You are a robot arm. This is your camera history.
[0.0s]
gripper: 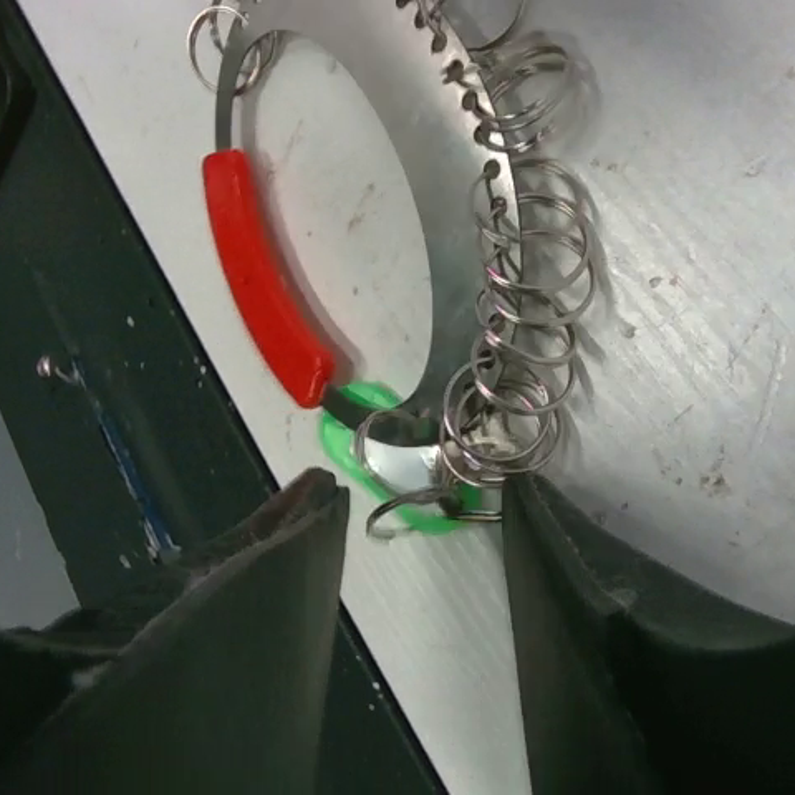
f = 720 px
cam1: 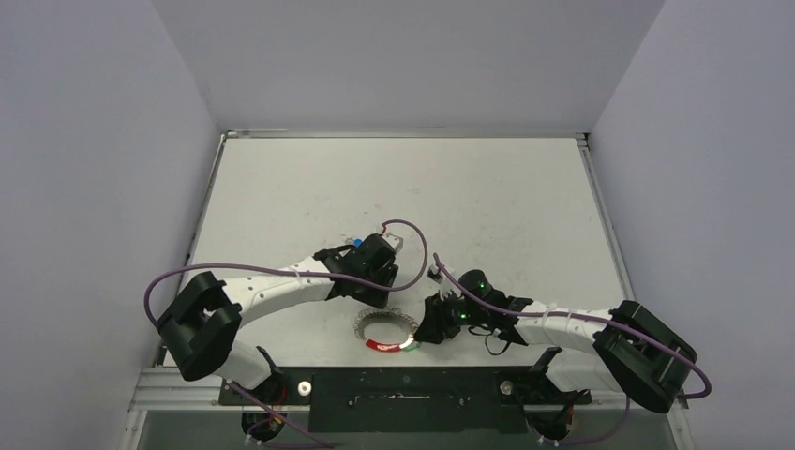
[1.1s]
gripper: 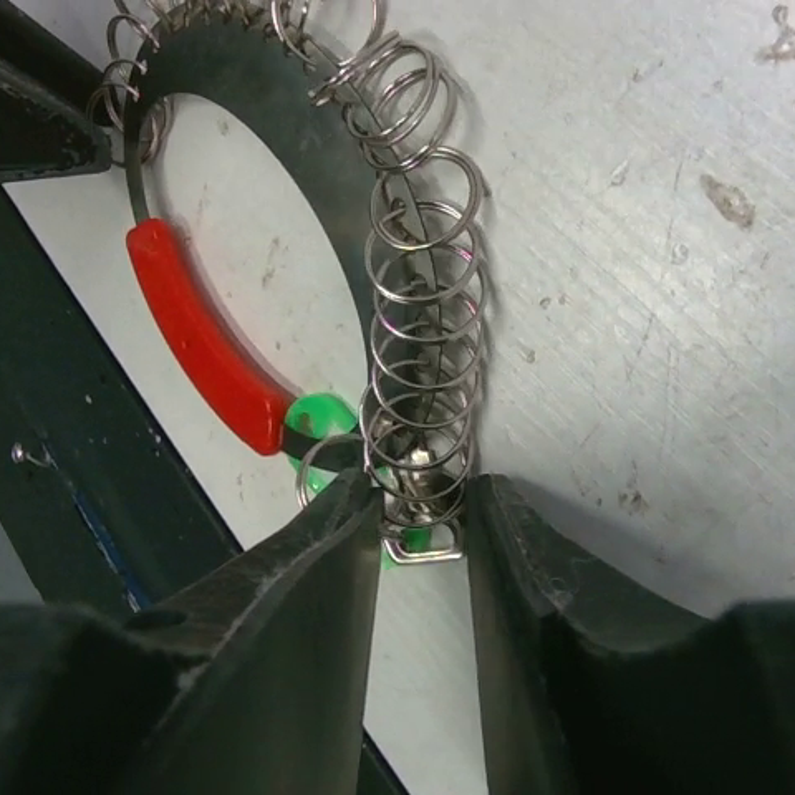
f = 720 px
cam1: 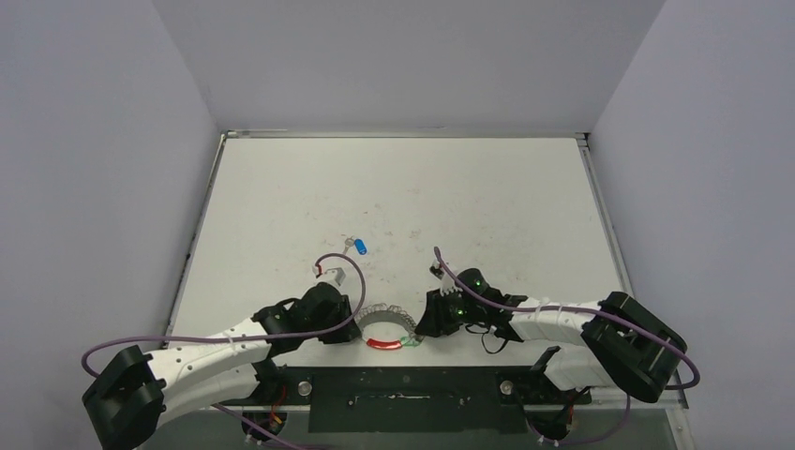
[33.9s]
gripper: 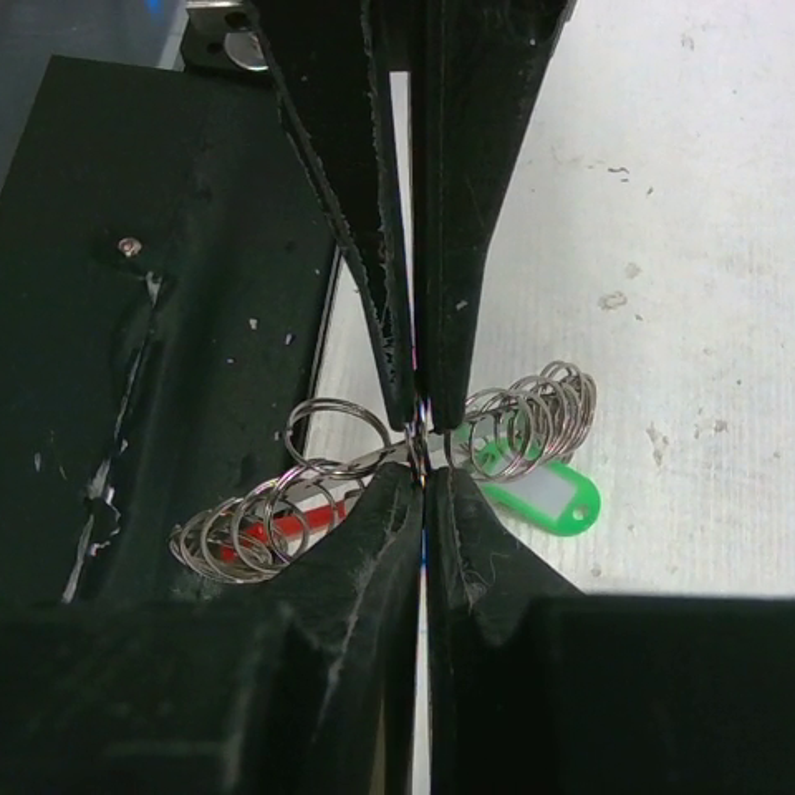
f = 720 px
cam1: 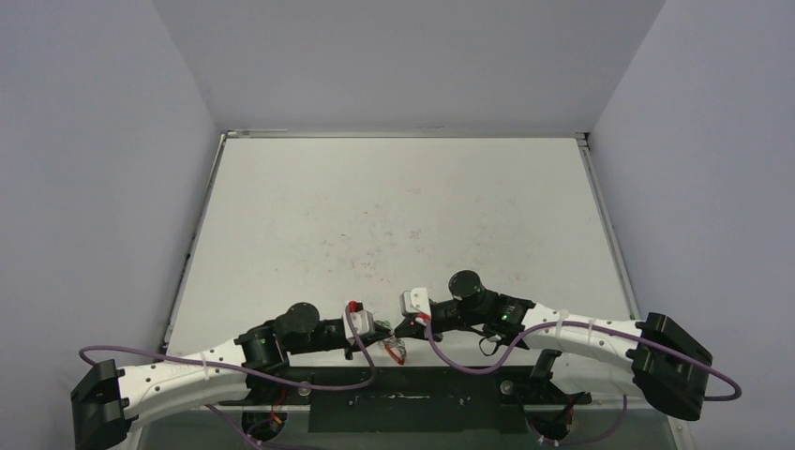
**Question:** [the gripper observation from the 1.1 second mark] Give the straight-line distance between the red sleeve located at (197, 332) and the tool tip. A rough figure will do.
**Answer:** around 9 cm

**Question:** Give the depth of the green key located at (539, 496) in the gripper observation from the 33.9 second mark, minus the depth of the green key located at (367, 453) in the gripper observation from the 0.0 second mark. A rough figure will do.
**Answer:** 7 cm

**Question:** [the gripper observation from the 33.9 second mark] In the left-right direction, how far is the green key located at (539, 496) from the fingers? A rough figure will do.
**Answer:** 4 cm right

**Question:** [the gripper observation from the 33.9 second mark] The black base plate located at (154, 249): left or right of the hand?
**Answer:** left

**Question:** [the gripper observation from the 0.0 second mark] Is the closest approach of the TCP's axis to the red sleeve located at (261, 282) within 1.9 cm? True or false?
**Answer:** false

